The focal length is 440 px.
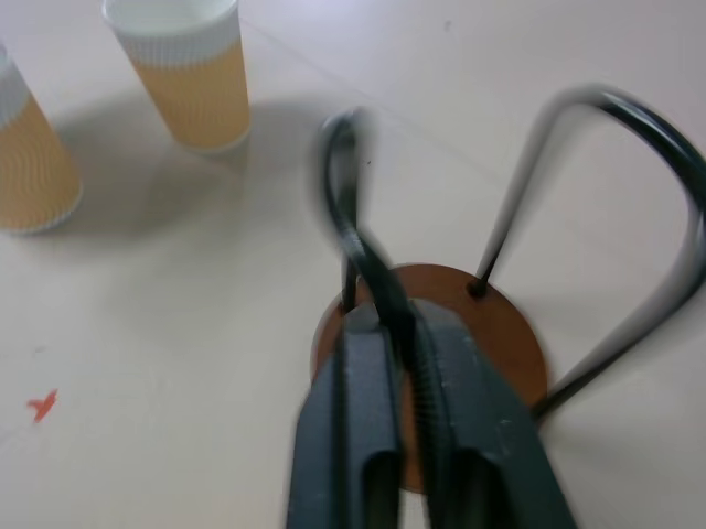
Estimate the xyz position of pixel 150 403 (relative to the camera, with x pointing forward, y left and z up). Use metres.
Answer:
(0.193, 0.088, -0.062)

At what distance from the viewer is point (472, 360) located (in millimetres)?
73

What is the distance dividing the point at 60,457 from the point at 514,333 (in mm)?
207

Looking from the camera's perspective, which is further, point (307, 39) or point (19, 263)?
point (307, 39)

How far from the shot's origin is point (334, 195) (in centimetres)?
9.2

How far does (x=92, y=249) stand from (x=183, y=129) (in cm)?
9.2

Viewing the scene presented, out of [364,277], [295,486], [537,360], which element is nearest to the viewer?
[295,486]

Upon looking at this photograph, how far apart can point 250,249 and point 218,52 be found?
0.11m

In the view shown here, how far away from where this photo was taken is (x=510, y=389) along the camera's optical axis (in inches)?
2.69

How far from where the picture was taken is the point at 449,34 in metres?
0.37

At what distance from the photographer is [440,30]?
1.241ft

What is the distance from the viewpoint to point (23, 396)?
19.4 cm

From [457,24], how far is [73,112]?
32.3 cm

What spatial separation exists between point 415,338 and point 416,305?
0.01 meters

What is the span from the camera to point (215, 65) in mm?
242

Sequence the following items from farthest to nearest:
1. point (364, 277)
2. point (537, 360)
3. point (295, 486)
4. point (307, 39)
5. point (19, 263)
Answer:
point (307, 39)
point (19, 263)
point (537, 360)
point (364, 277)
point (295, 486)

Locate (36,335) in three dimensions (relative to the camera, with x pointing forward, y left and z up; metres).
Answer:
(0.212, 0.154, -0.034)

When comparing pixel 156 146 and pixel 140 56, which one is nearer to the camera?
pixel 140 56

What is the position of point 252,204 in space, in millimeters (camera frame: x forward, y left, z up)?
(264, 58, 38)

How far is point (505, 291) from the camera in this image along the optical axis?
0.23 metres

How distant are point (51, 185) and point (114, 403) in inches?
5.15

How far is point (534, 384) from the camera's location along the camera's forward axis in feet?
0.62

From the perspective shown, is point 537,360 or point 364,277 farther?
point 537,360
